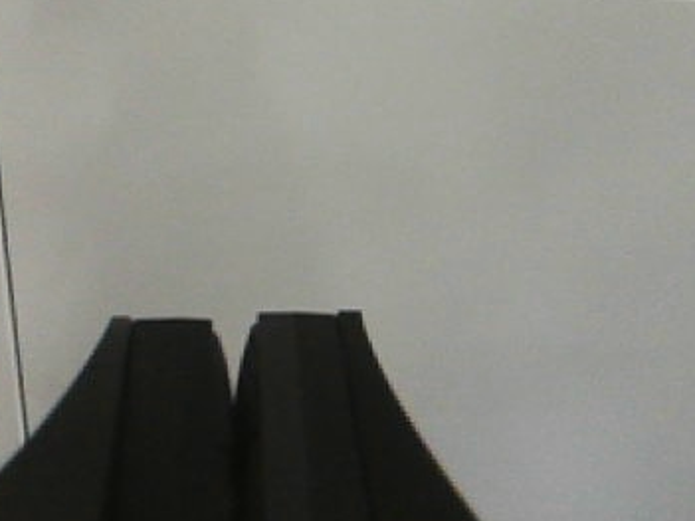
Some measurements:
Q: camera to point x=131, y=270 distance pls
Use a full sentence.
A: From the viewpoint of this photo, point x=131, y=270 is 42.5 centimeters away.
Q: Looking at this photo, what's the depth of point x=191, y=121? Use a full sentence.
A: The z-distance from the camera to point x=191, y=121 is 36.9 centimeters.
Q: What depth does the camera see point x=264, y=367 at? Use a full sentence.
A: In camera coordinates, point x=264, y=367 has a depth of 9.8 centimeters.
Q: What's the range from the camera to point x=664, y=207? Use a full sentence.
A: Measured from the camera, point x=664, y=207 is 38.8 centimeters away.
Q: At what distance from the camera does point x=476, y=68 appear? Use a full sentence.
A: Point x=476, y=68 sits 34.8 centimeters from the camera.
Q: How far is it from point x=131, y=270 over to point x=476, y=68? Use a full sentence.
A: The vector from point x=131, y=270 to point x=476, y=68 has a length of 17.6 centimeters.
